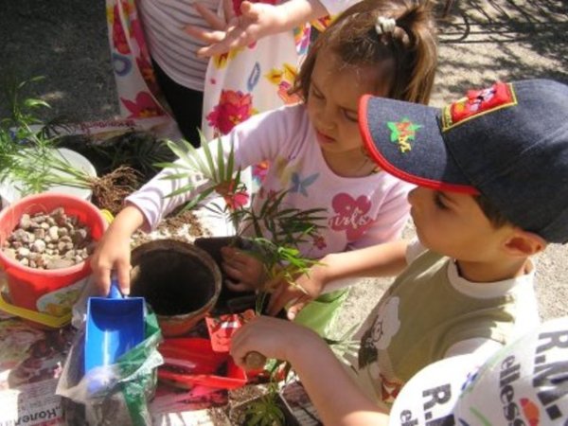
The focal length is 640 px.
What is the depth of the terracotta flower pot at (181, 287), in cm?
105.1
